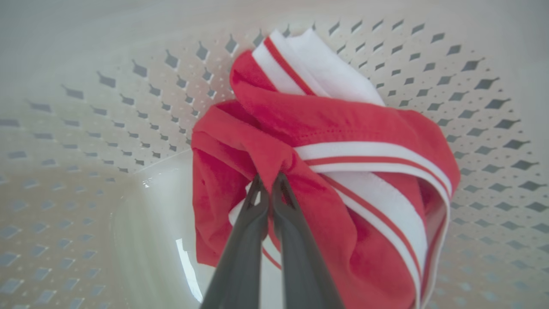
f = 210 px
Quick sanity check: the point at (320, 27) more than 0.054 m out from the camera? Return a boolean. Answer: True
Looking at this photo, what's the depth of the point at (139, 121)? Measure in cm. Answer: About 13.8 cm
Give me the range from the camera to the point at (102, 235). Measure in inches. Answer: About 5.8 in
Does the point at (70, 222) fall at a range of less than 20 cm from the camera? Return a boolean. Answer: True
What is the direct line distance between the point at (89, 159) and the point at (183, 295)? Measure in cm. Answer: About 13.1 cm
